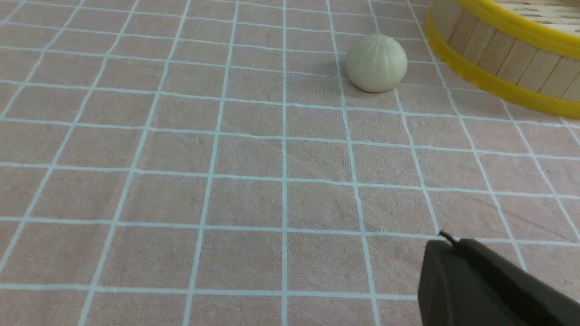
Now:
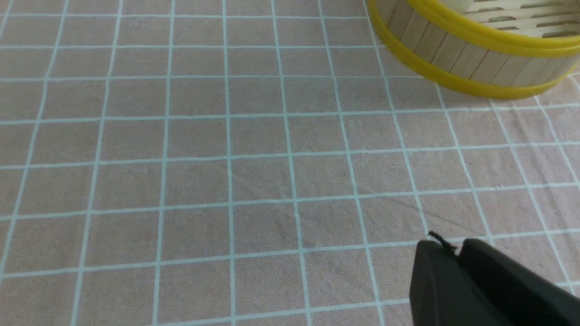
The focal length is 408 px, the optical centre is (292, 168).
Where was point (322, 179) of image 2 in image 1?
[385, 168]
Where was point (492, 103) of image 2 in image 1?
[563, 121]
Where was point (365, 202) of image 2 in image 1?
[434, 195]
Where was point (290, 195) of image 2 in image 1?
[349, 179]
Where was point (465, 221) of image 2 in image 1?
[552, 226]
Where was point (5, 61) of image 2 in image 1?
[70, 39]
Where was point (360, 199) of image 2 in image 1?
[429, 191]
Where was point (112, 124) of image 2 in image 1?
[167, 98]
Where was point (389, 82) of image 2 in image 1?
[451, 92]
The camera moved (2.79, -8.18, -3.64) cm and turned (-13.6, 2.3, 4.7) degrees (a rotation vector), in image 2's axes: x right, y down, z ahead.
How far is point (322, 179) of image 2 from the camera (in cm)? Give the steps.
Match in image 1: (385, 168)
Lens distortion: small
Corrected for the turn = (385, 168) rotated by (13.6, -2.3, -4.7) degrees = (366, 63)
Parallax in y = 63 - 179 = -116 px
Pixels from centre = 63 - 168 = -105 px
Depth = (focal length * move down - pixels from centre * move ahead) / parallax = (408 * (-8.18) - (-105) * (-3.64)) / (-116) = (-3337.44 - 382.2) / (-116) = -3719.64 / (-116) = 32.1 cm
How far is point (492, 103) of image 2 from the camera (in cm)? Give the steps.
Match in image 1: (563, 121)
Lens distortion: small
Corrected for the turn = (563, 121) rotated by (13.6, -2.3, -4.7) degrees = (547, -2)
Parallax in y = -2 - 103 = -105 px
Pixels from centre = -2 - 168 = -170 px
Depth = (focal length * move down - pixels from centre * move ahead) / parallax = (408 * (-8.18) - (-170) * (-3.64)) / (-105) = (-3337.44 - 618.8) / (-105) = -3956.24 / (-105) = 37.7 cm
